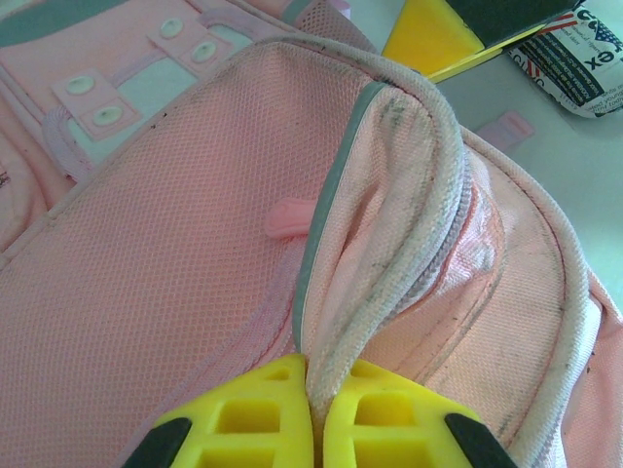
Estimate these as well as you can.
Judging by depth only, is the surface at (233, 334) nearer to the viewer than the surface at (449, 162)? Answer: Nope
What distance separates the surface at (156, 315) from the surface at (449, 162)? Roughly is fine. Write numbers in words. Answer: Eleven centimetres
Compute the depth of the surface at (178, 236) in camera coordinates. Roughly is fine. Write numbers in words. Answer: Fourteen centimetres
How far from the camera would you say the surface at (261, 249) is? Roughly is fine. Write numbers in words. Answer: Fourteen centimetres
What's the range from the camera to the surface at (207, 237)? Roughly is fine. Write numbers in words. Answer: Fourteen centimetres
